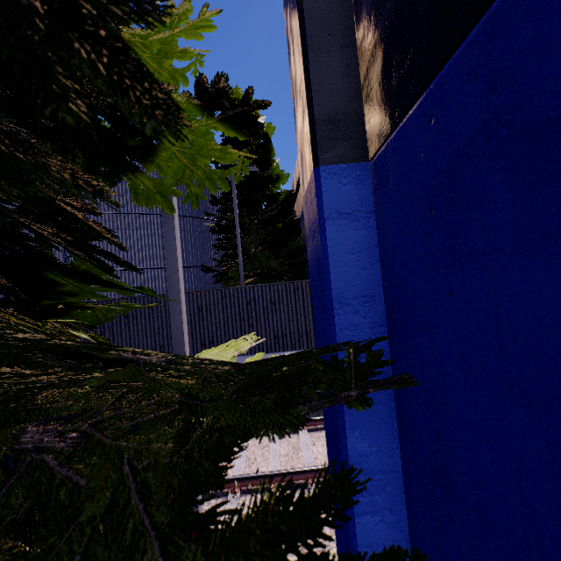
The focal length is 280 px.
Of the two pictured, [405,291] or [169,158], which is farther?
[169,158]

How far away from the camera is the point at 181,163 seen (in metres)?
2.87

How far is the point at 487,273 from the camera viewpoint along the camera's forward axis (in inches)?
49.8

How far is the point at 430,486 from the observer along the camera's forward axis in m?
1.96

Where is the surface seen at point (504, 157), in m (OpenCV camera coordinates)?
(0.90, -0.49, 1.12)

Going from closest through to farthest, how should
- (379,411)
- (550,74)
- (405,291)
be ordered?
(550,74) → (405,291) → (379,411)

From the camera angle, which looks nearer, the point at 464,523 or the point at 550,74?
the point at 550,74

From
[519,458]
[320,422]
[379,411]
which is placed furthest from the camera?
[320,422]

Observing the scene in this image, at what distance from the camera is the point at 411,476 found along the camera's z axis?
2248 millimetres

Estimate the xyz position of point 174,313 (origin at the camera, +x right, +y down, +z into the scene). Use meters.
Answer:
(-1.49, 0.46, 3.95)

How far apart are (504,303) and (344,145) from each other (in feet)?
6.22

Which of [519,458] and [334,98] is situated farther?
[334,98]

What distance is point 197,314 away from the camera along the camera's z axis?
9.69 metres

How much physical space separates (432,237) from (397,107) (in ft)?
3.19

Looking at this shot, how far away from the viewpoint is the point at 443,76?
1.43 m

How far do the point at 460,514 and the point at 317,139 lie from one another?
9.35 ft

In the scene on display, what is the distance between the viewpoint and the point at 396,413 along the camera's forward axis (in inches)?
95.6

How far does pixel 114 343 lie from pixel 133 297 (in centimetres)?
168

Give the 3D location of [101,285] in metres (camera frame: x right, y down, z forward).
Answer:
(-2.13, 0.06, 3.33)

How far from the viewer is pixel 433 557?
2.01 m

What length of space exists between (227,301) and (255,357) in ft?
22.3

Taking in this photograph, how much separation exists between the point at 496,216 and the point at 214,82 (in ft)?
6.40

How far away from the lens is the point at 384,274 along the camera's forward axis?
7.91 feet
